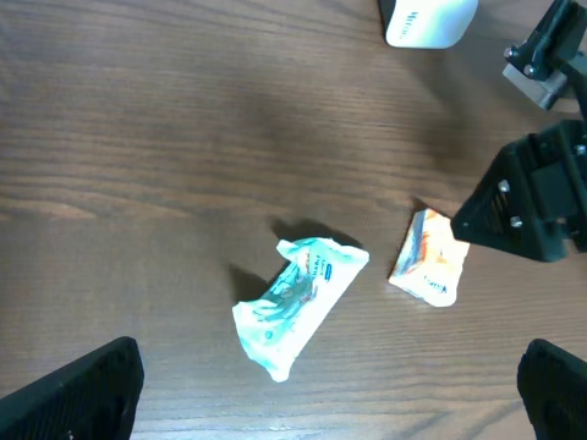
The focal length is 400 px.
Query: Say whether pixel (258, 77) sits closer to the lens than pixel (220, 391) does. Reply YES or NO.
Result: NO
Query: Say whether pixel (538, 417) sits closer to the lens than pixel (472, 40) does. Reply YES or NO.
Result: YES
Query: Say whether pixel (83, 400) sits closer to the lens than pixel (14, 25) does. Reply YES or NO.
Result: YES
